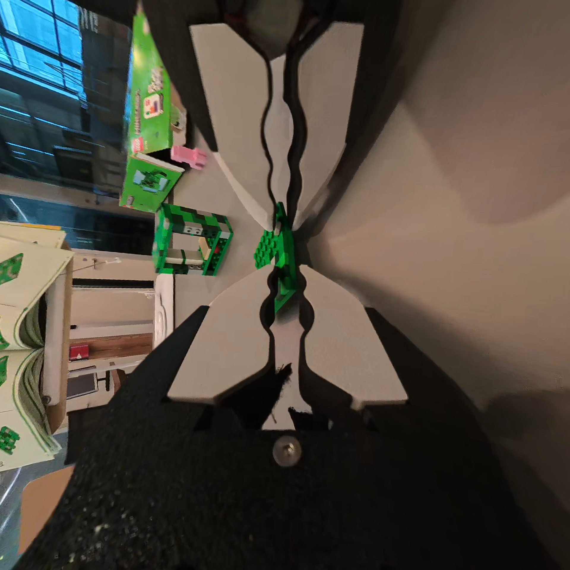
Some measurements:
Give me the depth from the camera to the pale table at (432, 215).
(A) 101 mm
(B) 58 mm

A

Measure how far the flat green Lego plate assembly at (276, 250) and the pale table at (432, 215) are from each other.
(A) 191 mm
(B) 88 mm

B

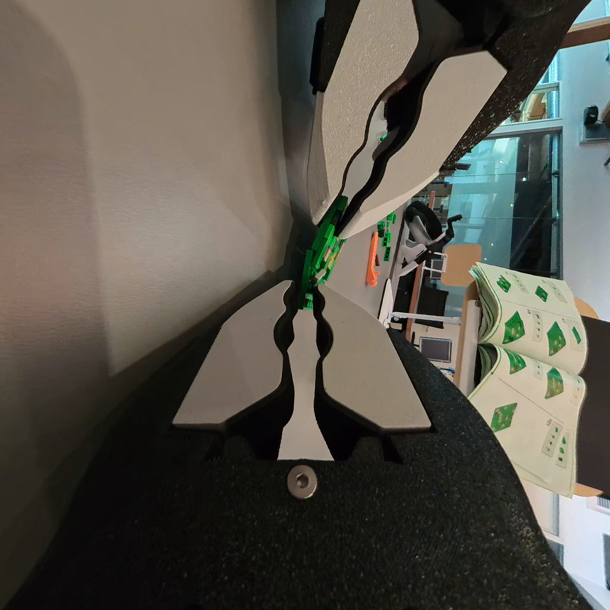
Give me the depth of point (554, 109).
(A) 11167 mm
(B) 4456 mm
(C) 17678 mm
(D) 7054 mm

B

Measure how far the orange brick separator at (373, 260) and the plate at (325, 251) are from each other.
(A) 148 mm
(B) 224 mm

B

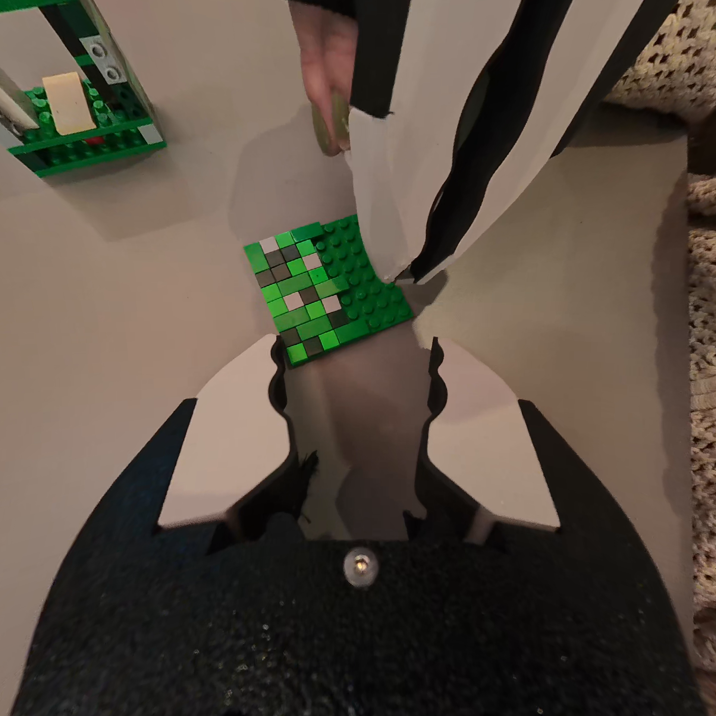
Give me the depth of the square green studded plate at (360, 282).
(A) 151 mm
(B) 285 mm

A

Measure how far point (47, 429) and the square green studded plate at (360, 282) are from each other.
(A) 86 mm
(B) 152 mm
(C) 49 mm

B

